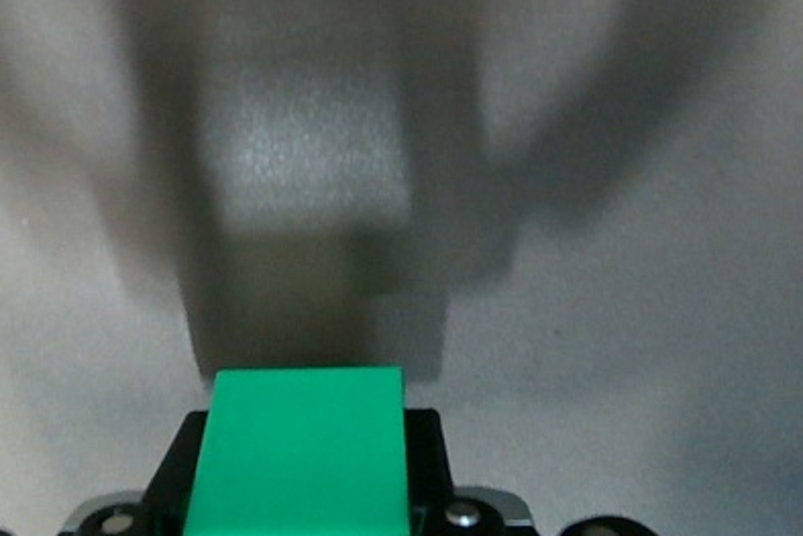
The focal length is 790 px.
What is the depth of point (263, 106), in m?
0.13
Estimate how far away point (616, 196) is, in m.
0.15
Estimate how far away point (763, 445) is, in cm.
19.2
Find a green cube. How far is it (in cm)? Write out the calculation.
Position in the image: (298, 516)
Edge pixels: (190, 507), (408, 507)
Size in the image = 408 - 190 = 218 px
Physical size ≈ 3.4 cm
Depth = focal length × physical size / size in the image = 790 × 3.4 / 218 = 12.3 cm
